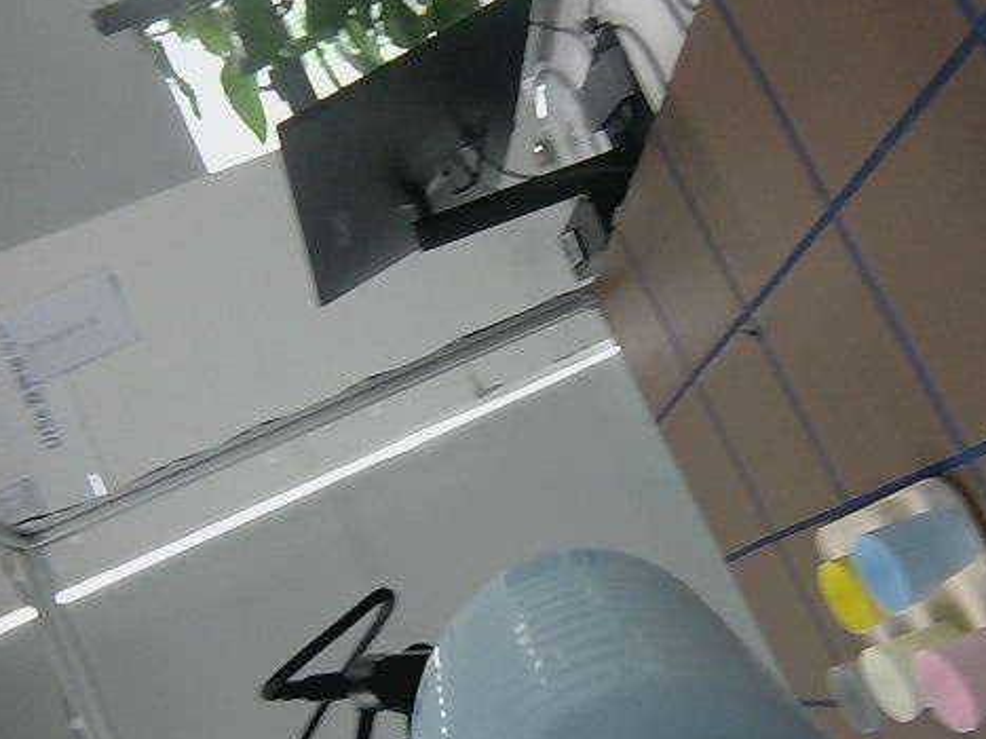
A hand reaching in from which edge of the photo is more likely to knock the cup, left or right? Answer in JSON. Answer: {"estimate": "right"}
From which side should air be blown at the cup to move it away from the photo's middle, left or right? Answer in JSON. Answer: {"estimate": "left"}
